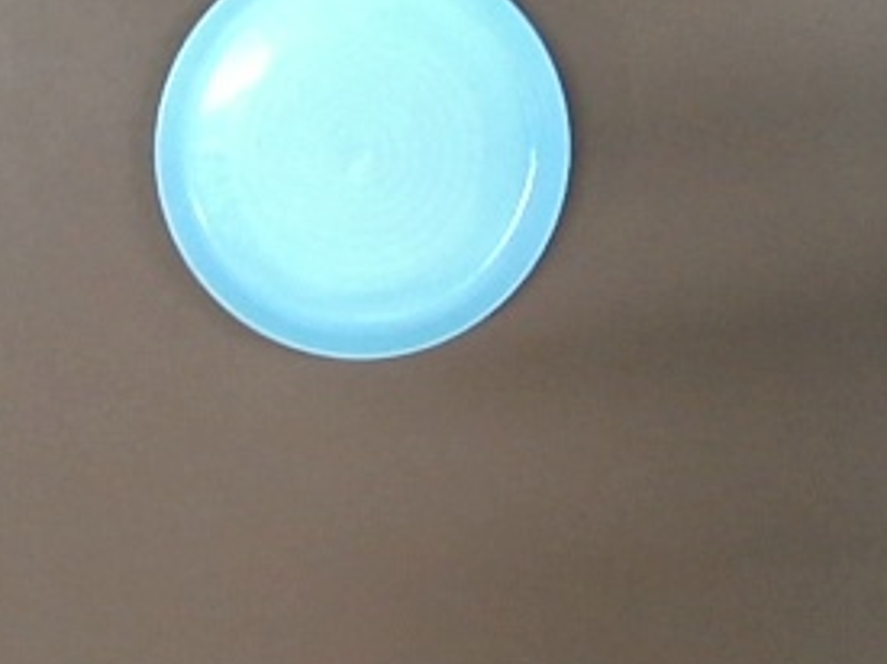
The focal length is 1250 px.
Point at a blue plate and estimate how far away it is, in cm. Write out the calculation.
Pixel: (362, 114)
Opposite edges: (156, 148), (569, 148)
Apparent size = 569 - 156 = 413 px
True size ~ 18.5 cm
Depth = focal length * true size / apparent size = 1250 * 18.5 / 413 = 56.0 cm
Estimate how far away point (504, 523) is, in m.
0.609
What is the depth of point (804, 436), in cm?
59.1
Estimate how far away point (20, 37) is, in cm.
57.4
